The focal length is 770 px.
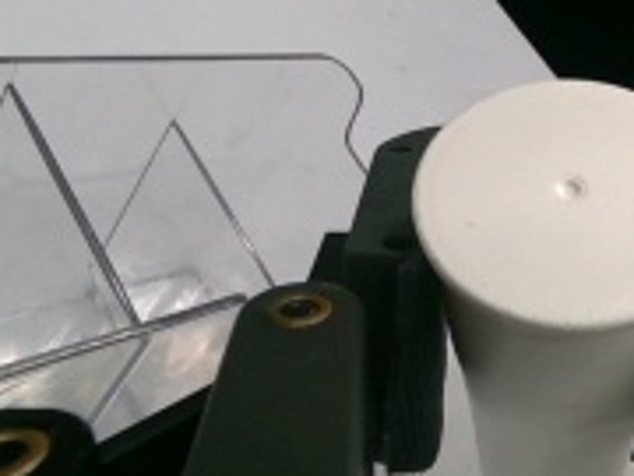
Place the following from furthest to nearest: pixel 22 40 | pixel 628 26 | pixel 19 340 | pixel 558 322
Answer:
pixel 628 26, pixel 22 40, pixel 19 340, pixel 558 322

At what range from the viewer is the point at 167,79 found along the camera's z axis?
183mm

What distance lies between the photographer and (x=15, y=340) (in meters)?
0.237

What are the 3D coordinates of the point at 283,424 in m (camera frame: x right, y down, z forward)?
(-0.002, 0.015, 0.063)

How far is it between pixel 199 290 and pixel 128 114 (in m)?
0.095

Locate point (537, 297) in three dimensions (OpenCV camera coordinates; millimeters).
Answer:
(23, 6, 77)

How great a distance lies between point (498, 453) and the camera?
0.103 meters

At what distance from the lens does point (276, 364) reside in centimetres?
7.1

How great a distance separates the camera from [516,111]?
0.301 ft

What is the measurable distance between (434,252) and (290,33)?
32.5 cm

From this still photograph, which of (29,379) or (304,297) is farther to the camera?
(29,379)

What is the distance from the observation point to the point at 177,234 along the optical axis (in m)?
0.248

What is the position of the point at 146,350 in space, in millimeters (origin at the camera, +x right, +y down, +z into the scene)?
(-28, 19, 143)

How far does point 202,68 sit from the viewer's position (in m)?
0.186

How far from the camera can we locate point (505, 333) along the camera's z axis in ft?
0.262

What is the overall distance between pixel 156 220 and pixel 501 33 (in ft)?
1.177

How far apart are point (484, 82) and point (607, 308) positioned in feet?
1.340

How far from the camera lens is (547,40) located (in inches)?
37.49

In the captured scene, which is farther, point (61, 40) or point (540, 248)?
point (61, 40)

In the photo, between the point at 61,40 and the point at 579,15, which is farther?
the point at 579,15

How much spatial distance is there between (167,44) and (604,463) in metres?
0.286

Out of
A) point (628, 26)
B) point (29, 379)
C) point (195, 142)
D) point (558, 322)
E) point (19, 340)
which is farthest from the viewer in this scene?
point (628, 26)

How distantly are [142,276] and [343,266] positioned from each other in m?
0.181
